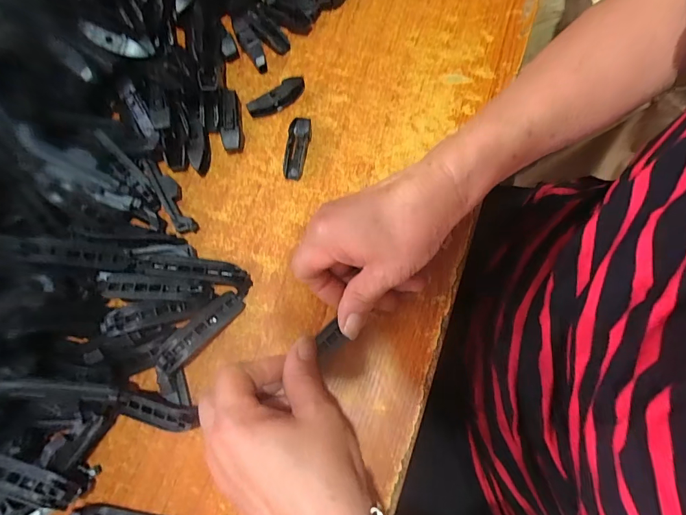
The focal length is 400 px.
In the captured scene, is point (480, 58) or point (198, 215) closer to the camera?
point (198, 215)

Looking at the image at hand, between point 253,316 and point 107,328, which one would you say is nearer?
point 107,328

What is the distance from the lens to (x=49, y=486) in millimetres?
248

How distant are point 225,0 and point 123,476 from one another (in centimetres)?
38.8

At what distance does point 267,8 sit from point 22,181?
241 millimetres

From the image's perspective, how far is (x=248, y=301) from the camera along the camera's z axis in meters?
0.306

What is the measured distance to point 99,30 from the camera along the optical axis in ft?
1.004

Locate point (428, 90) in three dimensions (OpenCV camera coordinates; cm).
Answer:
(7.5, -14.6, 34.9)

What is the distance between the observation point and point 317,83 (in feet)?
1.152

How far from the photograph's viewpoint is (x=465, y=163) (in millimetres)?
235

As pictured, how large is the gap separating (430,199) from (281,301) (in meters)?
0.140

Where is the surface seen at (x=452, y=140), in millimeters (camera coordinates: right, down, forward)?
(68, -73, 247)

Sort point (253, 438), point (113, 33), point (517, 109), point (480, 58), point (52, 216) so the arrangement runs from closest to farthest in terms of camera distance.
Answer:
point (253, 438)
point (517, 109)
point (52, 216)
point (113, 33)
point (480, 58)

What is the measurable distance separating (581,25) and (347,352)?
27.2 centimetres

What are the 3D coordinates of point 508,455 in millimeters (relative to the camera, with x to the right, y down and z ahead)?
(128, 153, 308)

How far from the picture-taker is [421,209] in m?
0.233

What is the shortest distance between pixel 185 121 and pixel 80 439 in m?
0.238

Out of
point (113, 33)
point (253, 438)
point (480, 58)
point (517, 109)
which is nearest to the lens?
point (253, 438)

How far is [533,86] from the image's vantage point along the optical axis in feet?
0.824

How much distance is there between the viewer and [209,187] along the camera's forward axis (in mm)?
329

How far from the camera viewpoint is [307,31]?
361 mm

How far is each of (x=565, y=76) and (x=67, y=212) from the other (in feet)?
1.127
